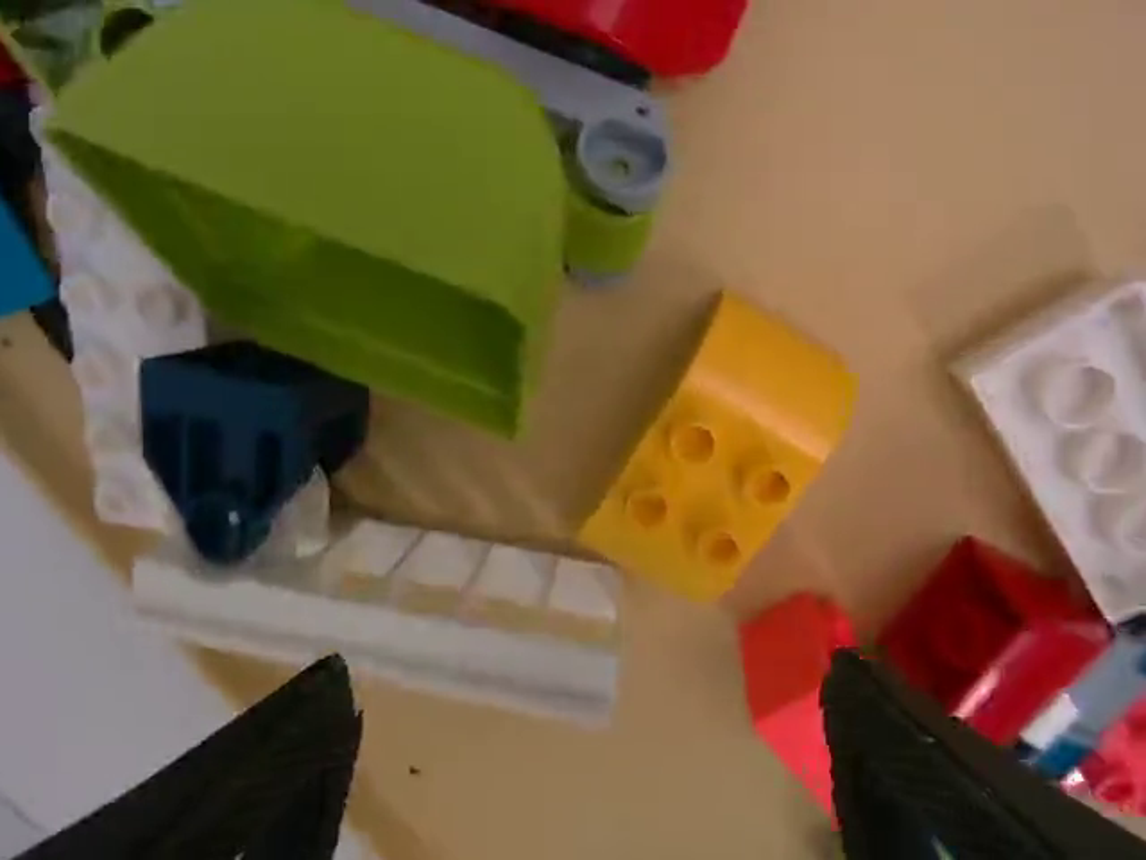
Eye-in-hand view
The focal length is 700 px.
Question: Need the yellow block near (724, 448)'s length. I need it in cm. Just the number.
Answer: 5.8

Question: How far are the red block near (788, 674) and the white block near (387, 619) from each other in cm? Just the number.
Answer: 8.3

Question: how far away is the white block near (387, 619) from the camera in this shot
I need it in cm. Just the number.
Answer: 13.2

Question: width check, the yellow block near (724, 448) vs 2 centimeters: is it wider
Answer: yep

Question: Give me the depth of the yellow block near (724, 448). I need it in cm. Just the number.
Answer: 13.1

